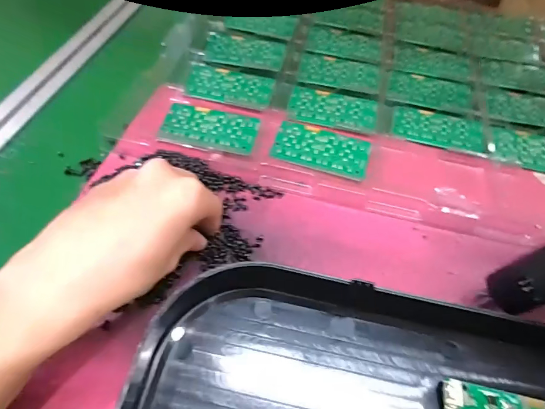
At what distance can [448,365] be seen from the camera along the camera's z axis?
0.259m

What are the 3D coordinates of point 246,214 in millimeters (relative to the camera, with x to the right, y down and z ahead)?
(-22, 9, 320)

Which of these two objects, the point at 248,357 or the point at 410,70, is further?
the point at 410,70

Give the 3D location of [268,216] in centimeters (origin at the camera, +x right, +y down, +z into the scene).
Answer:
(-0.3, 1.1, 32.1)

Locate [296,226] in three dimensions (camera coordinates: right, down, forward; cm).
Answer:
(2.1, 1.9, 31.9)

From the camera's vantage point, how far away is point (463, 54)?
0.495 m

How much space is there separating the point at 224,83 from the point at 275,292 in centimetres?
24.2

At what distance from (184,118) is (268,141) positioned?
0.087m

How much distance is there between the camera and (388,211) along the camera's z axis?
0.331 m

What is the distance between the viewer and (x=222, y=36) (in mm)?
458

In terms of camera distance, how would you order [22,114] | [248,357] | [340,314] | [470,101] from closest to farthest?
1. [248,357]
2. [340,314]
3. [22,114]
4. [470,101]

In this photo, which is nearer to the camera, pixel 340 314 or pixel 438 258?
pixel 340 314

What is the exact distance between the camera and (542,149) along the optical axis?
0.387m

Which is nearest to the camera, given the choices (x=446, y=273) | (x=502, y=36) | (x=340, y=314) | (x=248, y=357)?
(x=248, y=357)

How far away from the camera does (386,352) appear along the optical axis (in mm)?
260

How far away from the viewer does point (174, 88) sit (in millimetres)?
391

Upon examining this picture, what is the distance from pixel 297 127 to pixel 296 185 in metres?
0.070

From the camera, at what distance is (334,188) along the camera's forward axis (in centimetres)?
33.9

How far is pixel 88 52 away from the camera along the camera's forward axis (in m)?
0.437

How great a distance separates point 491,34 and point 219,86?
0.418m

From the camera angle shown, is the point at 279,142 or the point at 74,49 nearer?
the point at 279,142

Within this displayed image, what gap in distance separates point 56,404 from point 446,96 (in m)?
0.469
